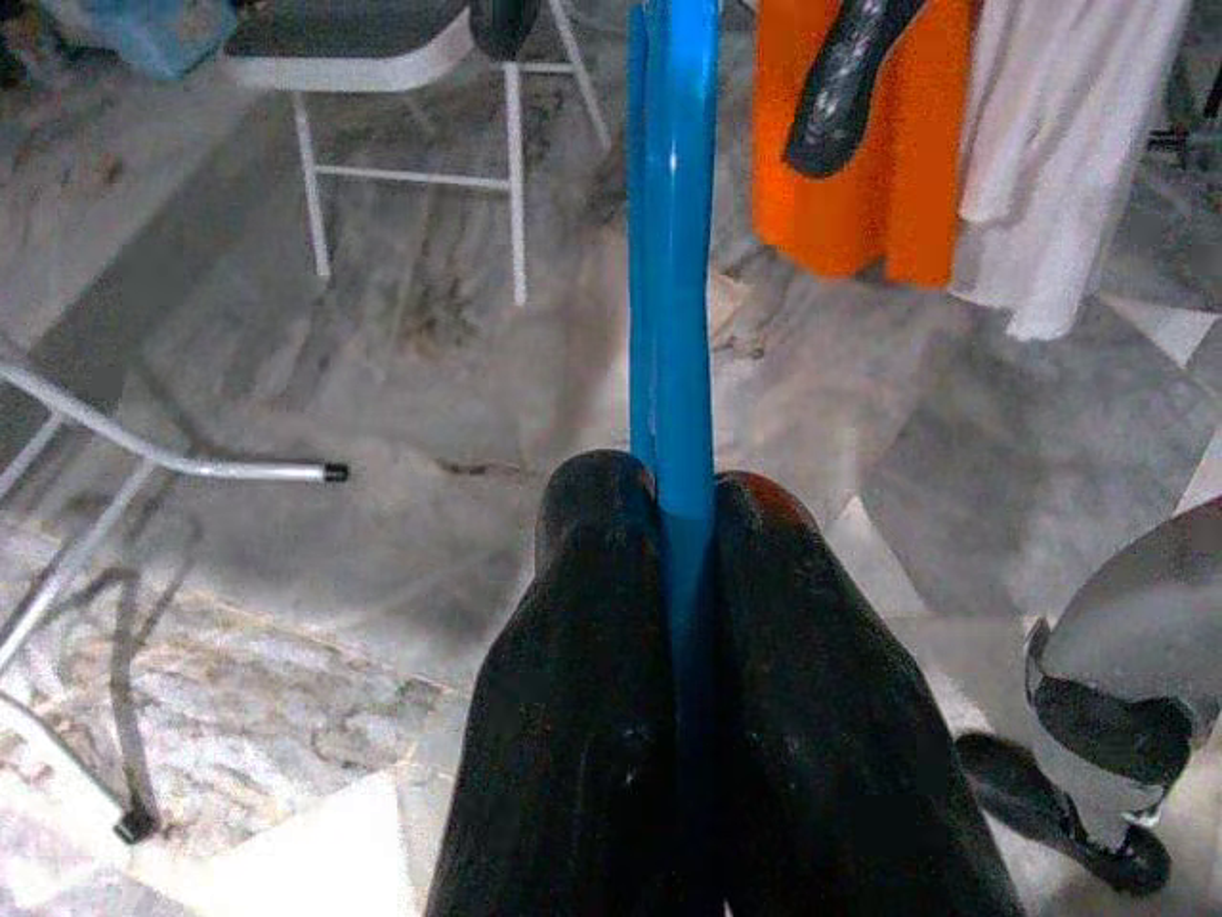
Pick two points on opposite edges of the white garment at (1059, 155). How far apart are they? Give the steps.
Physical size ≈ 18.2 cm
Opposite edges: (965, 127), (1131, 177)
Size in pixels = sqrt((1131 - 965)^2 + (177 - 127)^2) = 173 px
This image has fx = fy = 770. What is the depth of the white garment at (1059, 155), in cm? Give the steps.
Depth = focal length * physical size / size in pixels = 770 * 18.2 / 173 = 81.0 cm
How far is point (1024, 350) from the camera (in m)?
1.018
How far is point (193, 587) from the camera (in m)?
1.052
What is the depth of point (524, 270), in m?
1.186
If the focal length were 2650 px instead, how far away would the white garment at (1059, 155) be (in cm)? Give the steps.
Depth = focal length * physical size / size in pixels = 2650 * 18.2 / 173 = 278.8 cm
